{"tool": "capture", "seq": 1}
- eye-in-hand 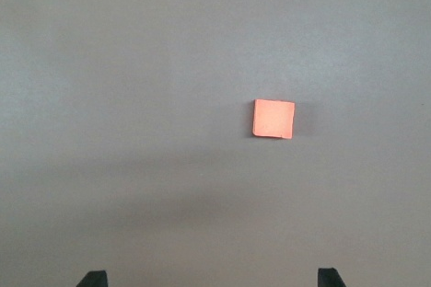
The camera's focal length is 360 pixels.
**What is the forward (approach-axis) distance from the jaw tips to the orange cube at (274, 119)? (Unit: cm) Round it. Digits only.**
44

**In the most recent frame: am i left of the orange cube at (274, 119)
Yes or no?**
Yes.

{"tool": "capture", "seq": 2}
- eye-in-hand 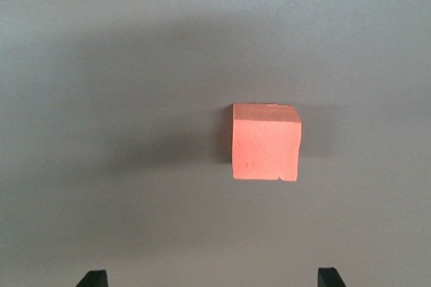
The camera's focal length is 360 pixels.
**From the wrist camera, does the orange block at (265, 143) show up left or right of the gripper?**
right

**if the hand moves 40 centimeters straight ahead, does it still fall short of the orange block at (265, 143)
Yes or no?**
No.

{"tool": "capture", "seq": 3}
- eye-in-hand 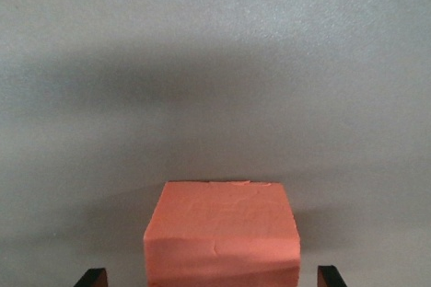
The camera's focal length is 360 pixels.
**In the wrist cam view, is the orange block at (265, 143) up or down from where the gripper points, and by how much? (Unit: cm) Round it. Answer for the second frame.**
up 4

